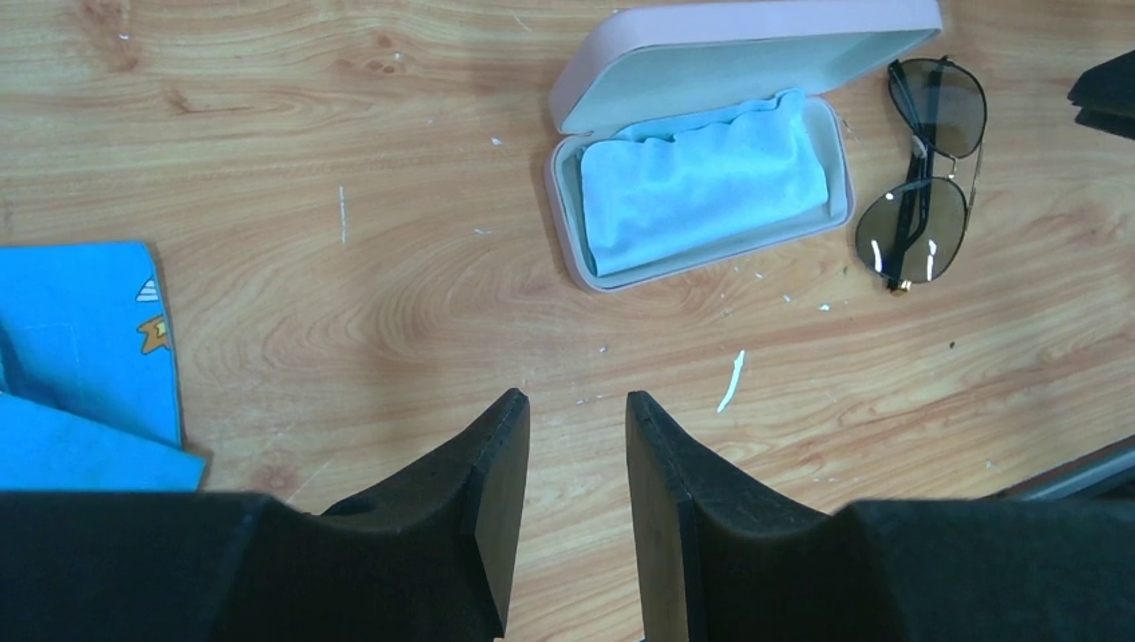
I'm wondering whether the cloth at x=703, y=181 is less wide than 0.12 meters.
Yes
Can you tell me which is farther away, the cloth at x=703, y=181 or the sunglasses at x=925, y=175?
Looks like the sunglasses.
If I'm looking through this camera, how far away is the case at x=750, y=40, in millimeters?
Roughly 195 millimeters from the viewpoint.
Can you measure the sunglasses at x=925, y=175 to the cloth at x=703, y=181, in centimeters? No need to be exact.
It's about 16 centimeters.
